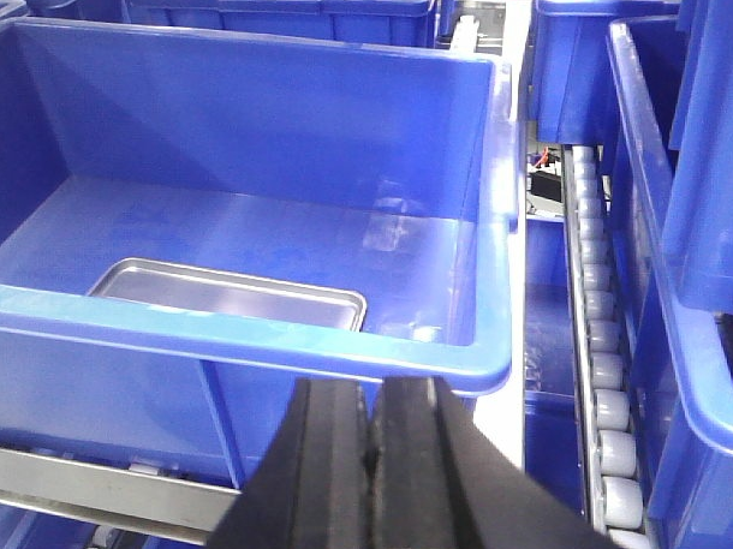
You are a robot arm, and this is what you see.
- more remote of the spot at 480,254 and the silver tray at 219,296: The silver tray at 219,296
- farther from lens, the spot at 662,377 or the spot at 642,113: The spot at 642,113
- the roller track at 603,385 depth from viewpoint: 0.461 m
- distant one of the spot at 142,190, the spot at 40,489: The spot at 142,190
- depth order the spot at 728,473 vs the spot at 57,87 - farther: The spot at 57,87
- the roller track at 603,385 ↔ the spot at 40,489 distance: 0.410 m
